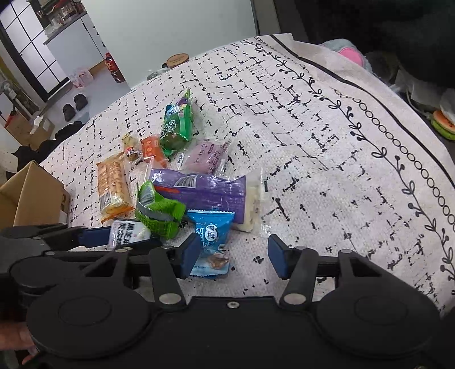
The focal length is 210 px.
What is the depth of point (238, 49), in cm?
33.4
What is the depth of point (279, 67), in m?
0.277
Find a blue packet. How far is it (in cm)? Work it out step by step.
Pixel: (212, 226)
Edge pixels: (208, 276), (211, 210)
Size in pixels = √((211 − 208)² + (276 − 210)²) = 66 px
Real size ≈ 5.5 cm
Distance from the camera = focal length × real size ÷ size in pixels = 210 × 5.5 ÷ 66 = 17.5 cm
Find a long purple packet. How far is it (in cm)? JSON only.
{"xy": [199, 191], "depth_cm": 18.9}
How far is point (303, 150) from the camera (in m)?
0.212
